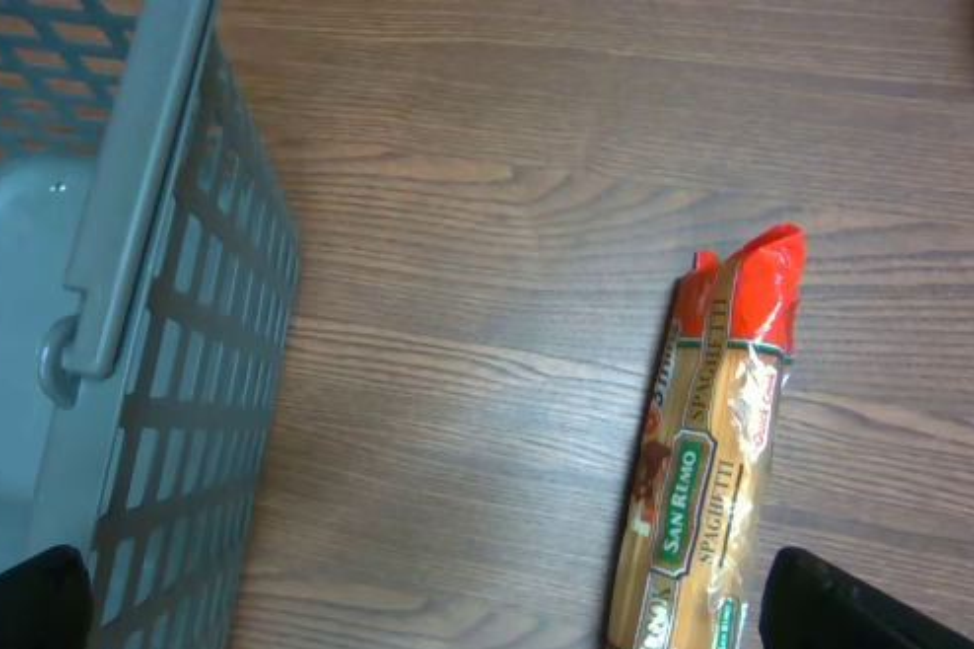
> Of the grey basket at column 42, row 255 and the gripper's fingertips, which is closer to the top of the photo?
The grey basket at column 42, row 255.
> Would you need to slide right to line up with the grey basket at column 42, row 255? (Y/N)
N.
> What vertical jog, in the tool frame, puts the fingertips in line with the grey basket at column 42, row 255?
5.9 cm down.
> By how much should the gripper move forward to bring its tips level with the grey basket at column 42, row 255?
35.8 cm.
